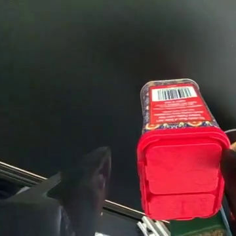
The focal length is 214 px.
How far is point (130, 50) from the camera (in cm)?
16.0
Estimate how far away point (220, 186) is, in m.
0.112
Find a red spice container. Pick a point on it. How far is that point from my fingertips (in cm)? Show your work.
Where the fingertips would meet: pixel (169, 156), depth ≈ 10.9 cm
Red spice container: pixel (182, 156), depth ≈ 10.2 cm
Ahead = object depth - fingertip depth = 10.2 - 10.9 = -0.7 cm
Right of the fingertips ≈ 0.6 cm
Down from the fingertips ≈ -0.1 cm
Total distance = sqrt(ahead^2 + right^2 + down^2) = sqrt((-0.7)^2 + 0.6^2 + (-0.1)^2) = 0.9 cm
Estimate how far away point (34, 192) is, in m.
0.061
